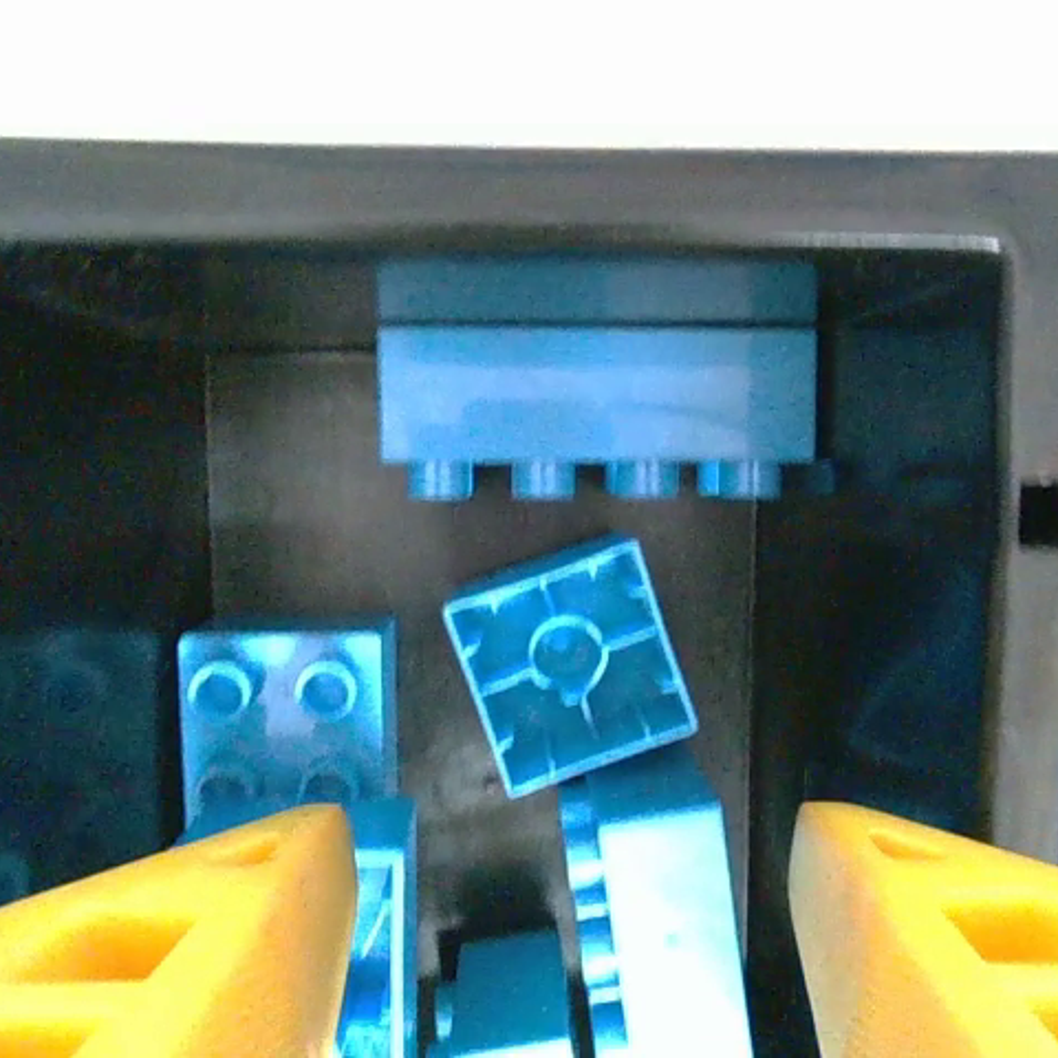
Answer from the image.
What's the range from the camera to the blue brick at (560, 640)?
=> 137 millimeters from the camera.
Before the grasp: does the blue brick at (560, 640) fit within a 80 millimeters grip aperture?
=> Yes.
